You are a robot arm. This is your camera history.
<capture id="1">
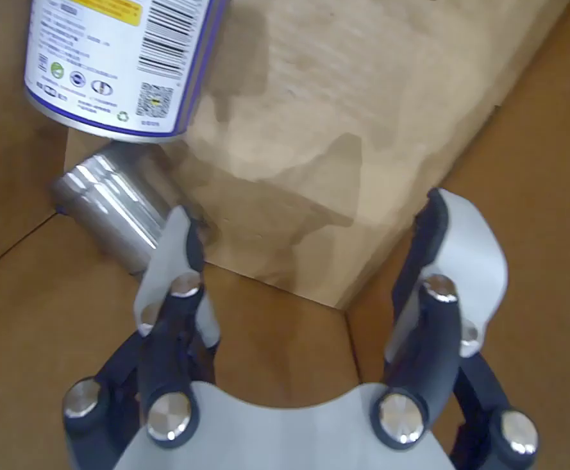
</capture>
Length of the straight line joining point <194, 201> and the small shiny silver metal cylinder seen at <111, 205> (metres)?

0.052 m.

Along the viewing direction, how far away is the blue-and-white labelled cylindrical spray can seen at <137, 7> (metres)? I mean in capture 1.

0.088 m.

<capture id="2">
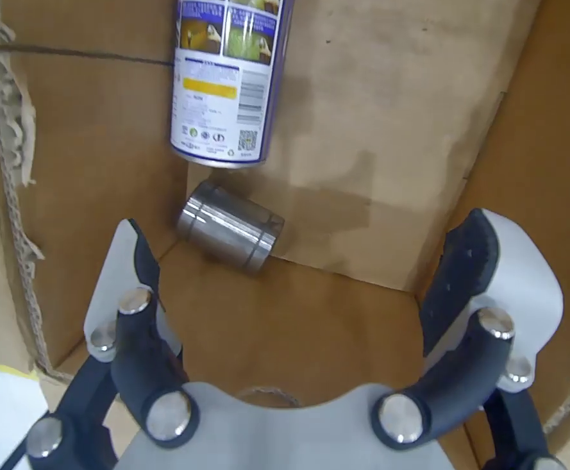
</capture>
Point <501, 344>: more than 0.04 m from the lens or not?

Yes.

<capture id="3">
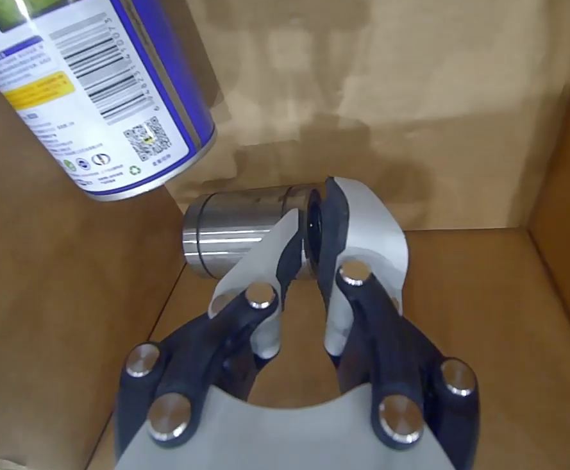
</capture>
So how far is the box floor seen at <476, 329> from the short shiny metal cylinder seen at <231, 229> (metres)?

0.131 m.

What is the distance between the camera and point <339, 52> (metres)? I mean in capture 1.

0.147 m.

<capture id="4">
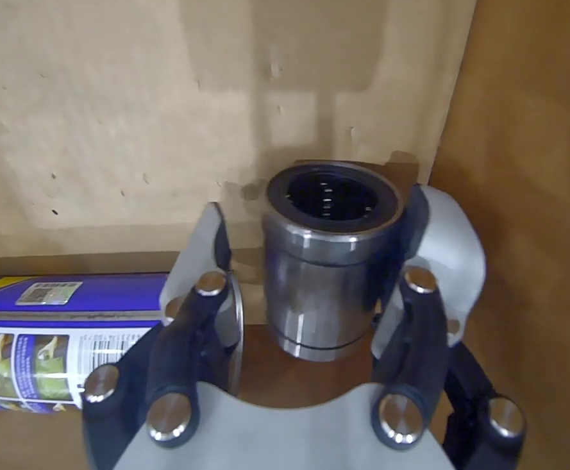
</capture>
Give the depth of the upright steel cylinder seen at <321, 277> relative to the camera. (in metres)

0.101 m.

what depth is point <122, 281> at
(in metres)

0.154 m.

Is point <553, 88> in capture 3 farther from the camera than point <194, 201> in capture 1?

No.

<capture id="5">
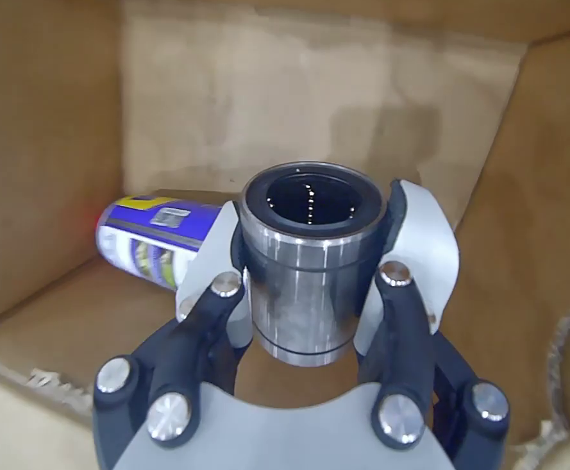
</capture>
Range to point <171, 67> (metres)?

0.229 m.

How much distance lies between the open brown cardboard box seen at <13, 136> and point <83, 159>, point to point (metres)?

0.054 m.

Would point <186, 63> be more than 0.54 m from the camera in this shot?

No.

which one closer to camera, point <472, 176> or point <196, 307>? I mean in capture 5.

Point <196, 307>.

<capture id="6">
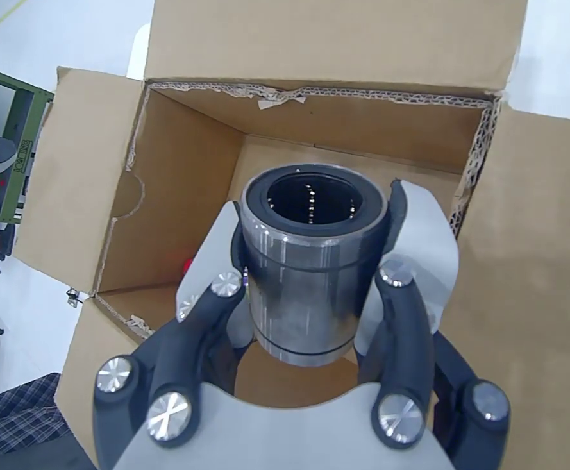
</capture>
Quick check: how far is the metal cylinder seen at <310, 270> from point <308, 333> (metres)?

0.030 m.

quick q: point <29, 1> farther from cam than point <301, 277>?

Yes.

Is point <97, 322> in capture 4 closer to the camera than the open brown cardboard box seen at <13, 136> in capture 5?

Yes.

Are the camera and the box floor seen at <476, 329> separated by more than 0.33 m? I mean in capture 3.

No.

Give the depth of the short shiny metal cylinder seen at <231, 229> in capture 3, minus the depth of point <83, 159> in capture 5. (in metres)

-0.067 m.

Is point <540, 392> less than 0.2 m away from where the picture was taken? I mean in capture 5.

Yes.

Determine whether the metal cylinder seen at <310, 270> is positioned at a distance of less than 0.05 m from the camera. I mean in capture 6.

No.

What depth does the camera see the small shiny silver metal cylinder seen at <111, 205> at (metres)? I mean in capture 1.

0.141 m.

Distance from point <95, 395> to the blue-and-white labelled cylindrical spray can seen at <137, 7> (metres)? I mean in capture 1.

0.111 m.

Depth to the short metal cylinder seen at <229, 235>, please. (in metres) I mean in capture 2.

0.219 m.

